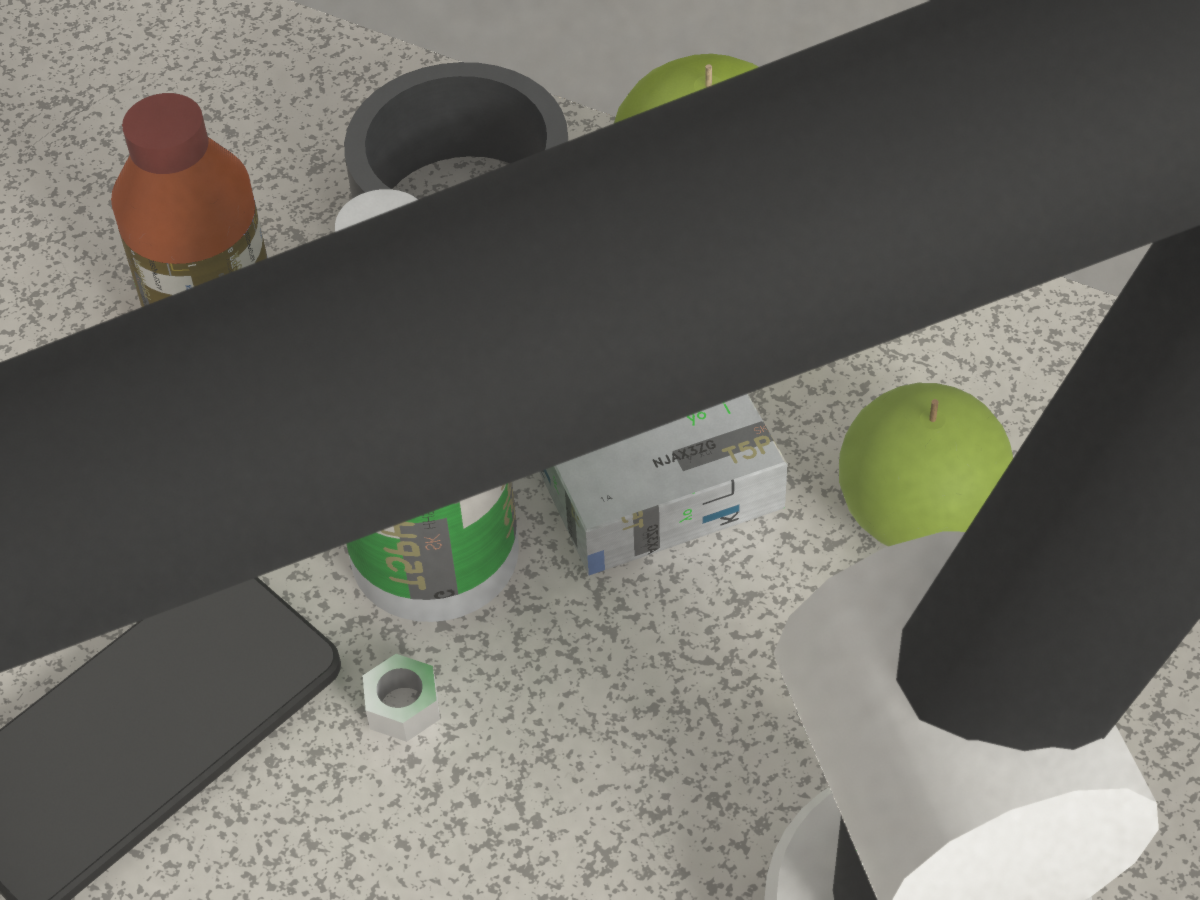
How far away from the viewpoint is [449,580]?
811mm

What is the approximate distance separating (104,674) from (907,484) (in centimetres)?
30.2

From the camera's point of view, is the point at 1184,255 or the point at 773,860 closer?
the point at 1184,255

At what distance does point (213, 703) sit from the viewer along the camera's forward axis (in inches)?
31.60

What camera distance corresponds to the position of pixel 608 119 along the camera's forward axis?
0.992 m

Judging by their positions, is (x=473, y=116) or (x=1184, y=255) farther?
(x=473, y=116)

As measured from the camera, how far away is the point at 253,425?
17.19 inches

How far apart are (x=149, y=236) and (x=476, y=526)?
0.566 ft

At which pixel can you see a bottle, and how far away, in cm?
(181,201), 83.3 cm

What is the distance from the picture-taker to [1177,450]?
50.9cm

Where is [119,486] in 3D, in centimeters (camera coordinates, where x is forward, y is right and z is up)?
(44.0, -9.6, -0.7)

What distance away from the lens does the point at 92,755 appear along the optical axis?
2.595 ft

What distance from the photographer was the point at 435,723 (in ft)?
2.638

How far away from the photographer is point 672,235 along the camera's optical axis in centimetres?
42.8

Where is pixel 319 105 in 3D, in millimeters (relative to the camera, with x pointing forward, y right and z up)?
(1004, -127, 157)

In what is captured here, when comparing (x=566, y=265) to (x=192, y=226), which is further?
(x=192, y=226)

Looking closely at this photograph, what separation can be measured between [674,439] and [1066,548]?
1.030ft

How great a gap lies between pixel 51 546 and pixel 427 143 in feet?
1.798
